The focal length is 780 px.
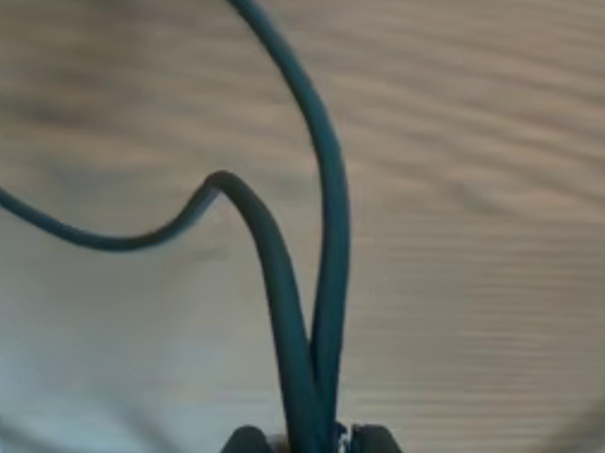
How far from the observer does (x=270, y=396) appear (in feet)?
1.003

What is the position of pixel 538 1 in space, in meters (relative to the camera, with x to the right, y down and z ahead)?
(0.111, -0.106, 0.359)

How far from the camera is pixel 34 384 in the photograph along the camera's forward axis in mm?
278

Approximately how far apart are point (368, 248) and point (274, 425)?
0.080 meters

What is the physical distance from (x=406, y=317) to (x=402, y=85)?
3.90 inches

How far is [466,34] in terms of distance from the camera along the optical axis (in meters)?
0.344

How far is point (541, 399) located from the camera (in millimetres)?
350

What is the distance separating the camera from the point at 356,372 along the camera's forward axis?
12.61 inches

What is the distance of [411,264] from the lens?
1.083 ft

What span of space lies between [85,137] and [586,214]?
22.8 centimetres

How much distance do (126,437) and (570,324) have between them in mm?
202

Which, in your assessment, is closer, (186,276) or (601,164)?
(186,276)

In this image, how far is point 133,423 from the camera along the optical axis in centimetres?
28.9

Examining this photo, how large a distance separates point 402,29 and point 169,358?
0.168 metres

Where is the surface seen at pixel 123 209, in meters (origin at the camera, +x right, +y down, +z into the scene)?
(-0.066, -0.006, 0.291)

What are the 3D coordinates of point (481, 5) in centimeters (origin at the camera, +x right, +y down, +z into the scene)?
(8.1, -10.0, 34.7)

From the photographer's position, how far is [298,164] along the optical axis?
315 millimetres

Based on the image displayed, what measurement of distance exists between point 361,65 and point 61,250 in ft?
0.465

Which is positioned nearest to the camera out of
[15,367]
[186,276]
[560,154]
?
[15,367]

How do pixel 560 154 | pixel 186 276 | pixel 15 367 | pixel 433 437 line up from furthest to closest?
pixel 560 154, pixel 433 437, pixel 186 276, pixel 15 367

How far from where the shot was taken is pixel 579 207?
1.184 ft

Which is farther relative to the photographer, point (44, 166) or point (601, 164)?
point (601, 164)

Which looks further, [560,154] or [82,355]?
[560,154]
